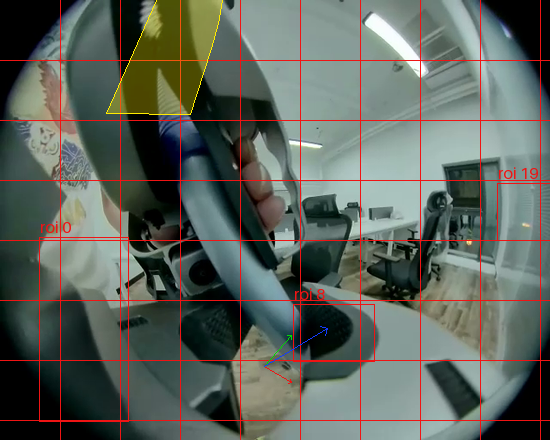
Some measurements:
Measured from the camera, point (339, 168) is 413 cm away.
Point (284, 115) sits 300 cm from the camera.
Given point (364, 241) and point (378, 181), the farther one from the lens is point (378, 181).
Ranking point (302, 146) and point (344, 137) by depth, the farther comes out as point (302, 146).
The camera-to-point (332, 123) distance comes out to 315 cm.
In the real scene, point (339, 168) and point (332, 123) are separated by 152 cm, point to point.
